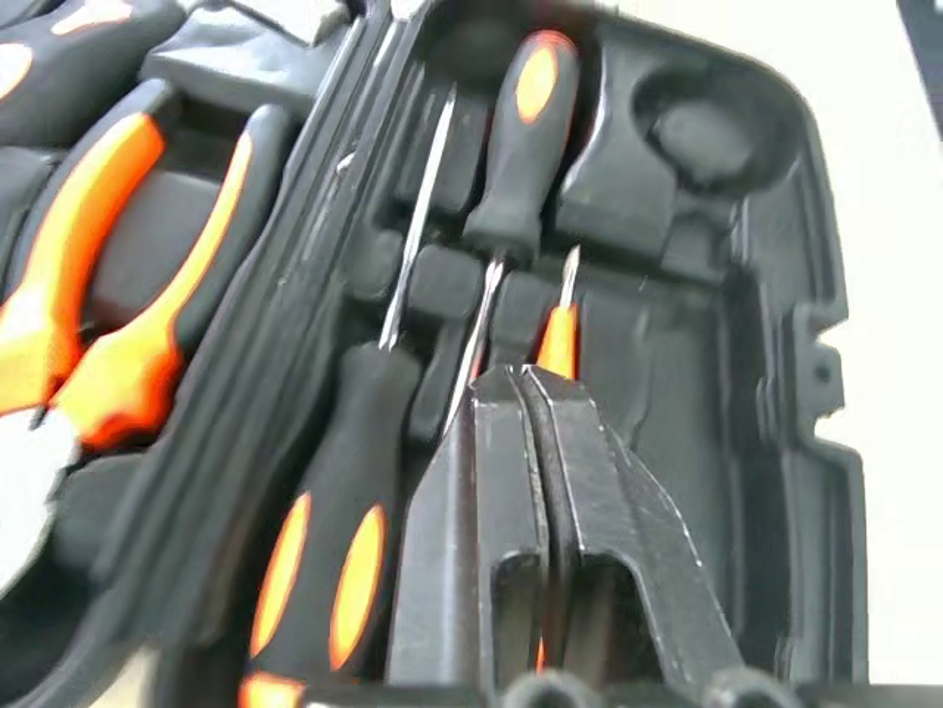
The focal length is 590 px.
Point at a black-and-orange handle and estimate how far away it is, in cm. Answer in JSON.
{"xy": [541, 81], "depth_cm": 18.5}
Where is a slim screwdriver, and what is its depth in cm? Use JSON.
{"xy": [318, 608], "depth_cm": 11.3}
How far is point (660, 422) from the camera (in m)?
0.165
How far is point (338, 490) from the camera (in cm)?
12.4
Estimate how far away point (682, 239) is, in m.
0.184
